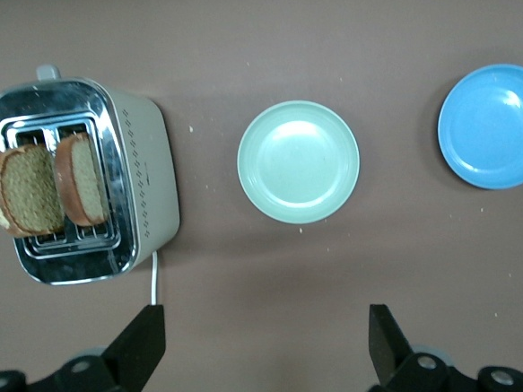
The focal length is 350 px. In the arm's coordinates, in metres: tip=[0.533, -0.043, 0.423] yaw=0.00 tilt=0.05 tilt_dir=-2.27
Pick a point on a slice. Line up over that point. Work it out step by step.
Slice: at (30, 208)
Where the gripper would land: (291, 186)
Error right in the picture ≈ -0.296 m
Error up in the picture ≈ 0.007 m, after correcting for the viewing angle (in raw pixels, the point is below the landing spot)
Picture right, in the arm's axes = (cos(yaw), sin(yaw)) = (cos(0.00), sin(0.00)) = (1.000, 0.000)
Picture up, in the arm's axes = (-sin(yaw), cos(yaw)) = (0.000, 1.000)
Move = error right × picture right + error up × picture up = -0.296 × (1.000, 0.000) + 0.007 × (0.000, 1.000) = (-0.296, 0.007) m
Target = tip + move = (0.533, -0.043) + (-0.296, 0.007) = (0.237, -0.036) m
Length of the move = √((-0.296)² + 0.007²) = 0.296 m
Already lined up (within 0.02 m)? 0.296 ≥ 0.02, so no
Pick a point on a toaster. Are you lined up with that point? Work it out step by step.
Toaster: at (47, 109)
Where the gripper would land: (291, 186)
Error right in the picture ≈ -0.279 m
Error up in the picture ≈ 0.120 m
Picture right, in the arm's axes = (cos(yaw), sin(yaw)) = (cos(0.00), sin(0.00)) = (1.000, 0.000)
Picture up, in the arm's axes = (-sin(yaw), cos(yaw)) = (0.000, 1.000)
Move = error right × picture right + error up × picture up = -0.279 × (1.000, 0.000) + 0.120 × (0.000, 1.000) = (-0.279, 0.120) m
Target = tip + move = (0.533, -0.043) + (-0.279, 0.120) = (0.254, 0.077) m
Length of the move = √((-0.279)² + 0.120²) = 0.304 m
Lined up (within 0.02 m)? 0.304 ≥ 0.02, so no
